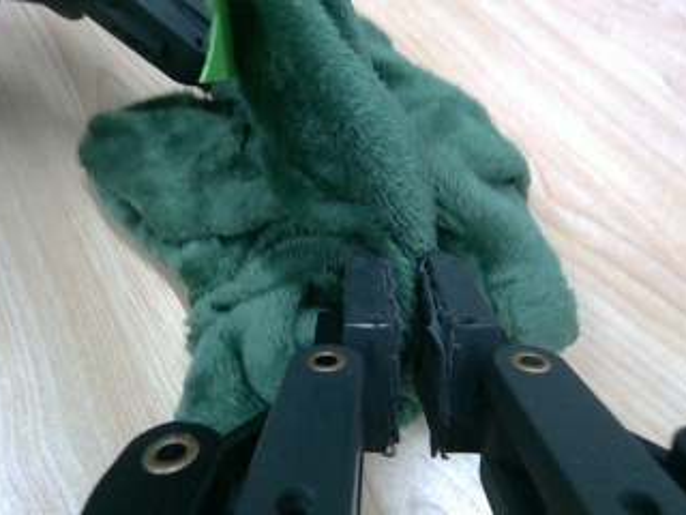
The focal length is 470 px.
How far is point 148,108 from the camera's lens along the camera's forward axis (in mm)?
170

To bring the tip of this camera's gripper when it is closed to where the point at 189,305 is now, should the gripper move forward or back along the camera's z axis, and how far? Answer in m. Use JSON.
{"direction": "forward", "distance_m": 0.045}

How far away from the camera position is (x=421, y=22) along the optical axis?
246mm

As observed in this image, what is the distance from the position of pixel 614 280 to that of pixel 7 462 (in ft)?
0.666

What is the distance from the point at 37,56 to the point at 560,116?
24.8 centimetres

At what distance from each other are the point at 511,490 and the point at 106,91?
22.8 centimetres

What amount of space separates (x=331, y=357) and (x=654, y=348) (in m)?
0.138

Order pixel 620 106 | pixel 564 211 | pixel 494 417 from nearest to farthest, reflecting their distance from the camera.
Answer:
pixel 494 417 → pixel 564 211 → pixel 620 106

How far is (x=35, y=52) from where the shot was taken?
0.748 ft

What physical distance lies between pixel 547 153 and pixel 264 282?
14.3 cm

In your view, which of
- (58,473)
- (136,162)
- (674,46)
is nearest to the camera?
(58,473)

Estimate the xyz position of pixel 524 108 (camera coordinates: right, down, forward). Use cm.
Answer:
(8.5, -7.0, 21.3)

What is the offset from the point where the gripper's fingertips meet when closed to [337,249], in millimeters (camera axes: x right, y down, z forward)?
(-15, -8, 2)

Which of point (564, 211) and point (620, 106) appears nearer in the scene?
point (564, 211)

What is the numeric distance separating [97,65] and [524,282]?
0.220m

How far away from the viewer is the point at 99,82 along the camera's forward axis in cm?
21.8

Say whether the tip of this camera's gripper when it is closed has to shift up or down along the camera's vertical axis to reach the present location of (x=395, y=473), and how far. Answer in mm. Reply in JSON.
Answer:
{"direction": "down", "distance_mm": 55}

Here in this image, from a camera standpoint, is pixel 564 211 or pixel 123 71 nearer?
pixel 564 211

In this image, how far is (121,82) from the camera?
0.219 meters

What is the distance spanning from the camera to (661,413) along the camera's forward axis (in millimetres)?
143

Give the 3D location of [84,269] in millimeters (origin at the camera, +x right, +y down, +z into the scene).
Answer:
(-90, 4, 167)

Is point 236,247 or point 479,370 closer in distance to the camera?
point 479,370

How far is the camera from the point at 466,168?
0.373ft

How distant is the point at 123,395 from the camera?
144 mm

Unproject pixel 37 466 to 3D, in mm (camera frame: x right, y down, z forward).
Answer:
(-86, 59, 133)

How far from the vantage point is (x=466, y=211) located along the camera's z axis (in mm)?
109

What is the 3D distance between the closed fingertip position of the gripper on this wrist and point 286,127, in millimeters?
49
